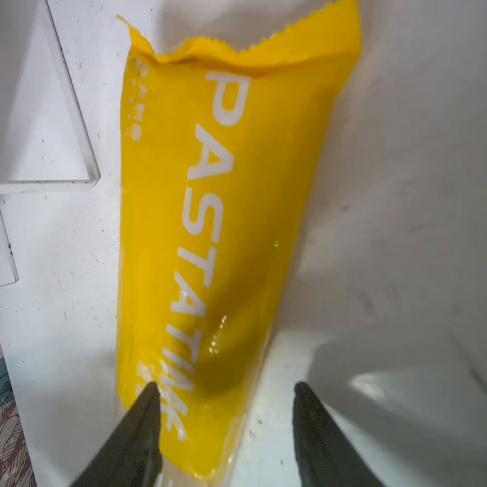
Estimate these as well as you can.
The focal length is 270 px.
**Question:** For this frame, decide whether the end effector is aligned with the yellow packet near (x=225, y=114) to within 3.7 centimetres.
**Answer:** No

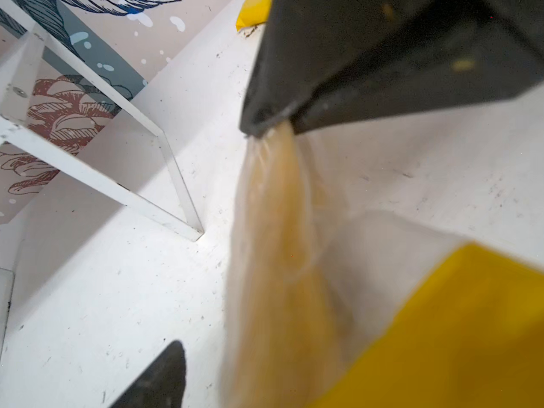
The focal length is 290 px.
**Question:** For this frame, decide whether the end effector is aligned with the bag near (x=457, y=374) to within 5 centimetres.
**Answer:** No

